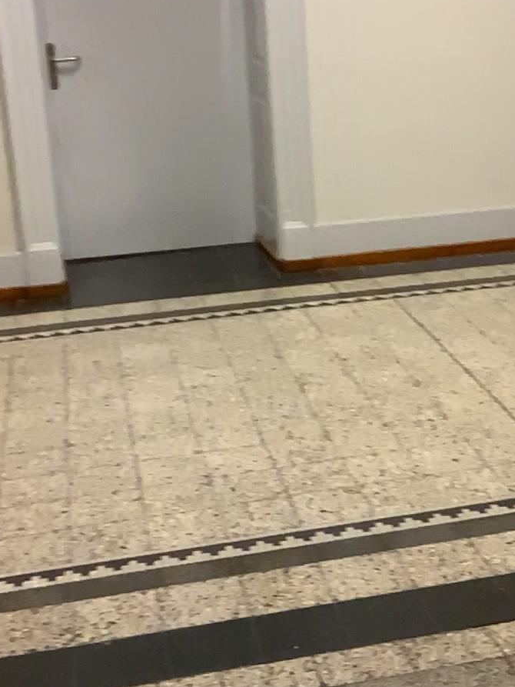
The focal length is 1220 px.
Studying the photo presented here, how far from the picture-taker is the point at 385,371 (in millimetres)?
4461

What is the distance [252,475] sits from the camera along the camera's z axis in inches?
145

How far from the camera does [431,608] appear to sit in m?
2.89

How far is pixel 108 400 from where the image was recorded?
440 centimetres

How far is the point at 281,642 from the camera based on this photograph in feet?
9.18

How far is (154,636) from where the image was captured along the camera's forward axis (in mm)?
2872

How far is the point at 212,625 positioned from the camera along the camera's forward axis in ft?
9.51
